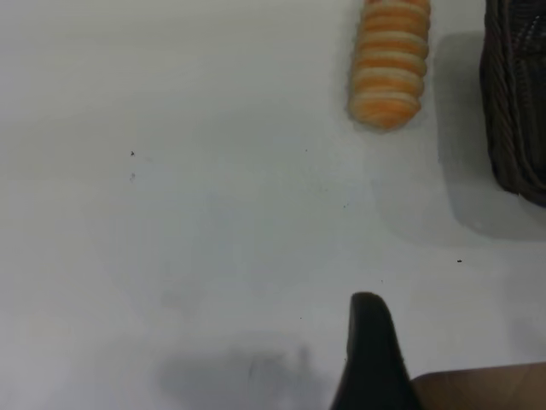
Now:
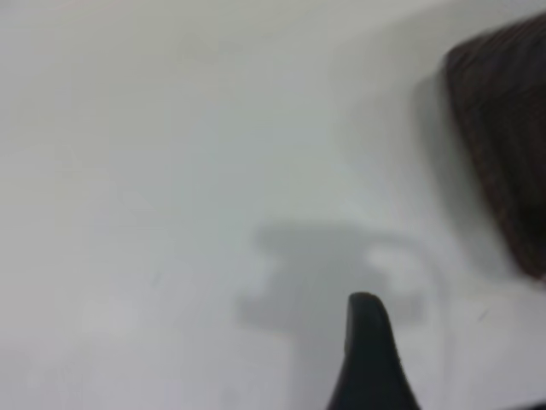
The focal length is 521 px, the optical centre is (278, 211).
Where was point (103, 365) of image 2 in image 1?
[49, 226]
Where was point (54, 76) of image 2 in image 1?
out of view
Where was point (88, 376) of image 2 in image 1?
[28, 235]
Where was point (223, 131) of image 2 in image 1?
[246, 30]
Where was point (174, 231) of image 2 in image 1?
[169, 109]
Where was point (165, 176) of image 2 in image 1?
[175, 55]
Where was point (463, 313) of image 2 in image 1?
[445, 254]
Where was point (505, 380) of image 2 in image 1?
[476, 331]
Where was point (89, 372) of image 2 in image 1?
[30, 231]
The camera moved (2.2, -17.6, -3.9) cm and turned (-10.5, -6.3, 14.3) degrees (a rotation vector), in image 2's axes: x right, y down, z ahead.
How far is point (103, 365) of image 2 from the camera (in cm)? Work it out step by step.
Match in image 1: (49, 226)
Lens distortion: small
Without the rotation = (49, 226) rotated by (10.5, 6.3, -14.3) degrees = (112, 180)
Shift in y = 180 - 365 = -185 px
Pixels from centre = 180 - 211 = -31 px
Depth = (focal length * move down - pixels from centre * move ahead) / shift = (521 * (-17.6) - (-31) * (-3.9)) / (-185) = (-9169.6 - 120.9) / (-185) = -9290.5 / (-185) = 50.2 cm
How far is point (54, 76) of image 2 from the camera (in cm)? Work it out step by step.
Match in image 1: out of view, so can't triangulate
Depth by eye: about 52.2 cm
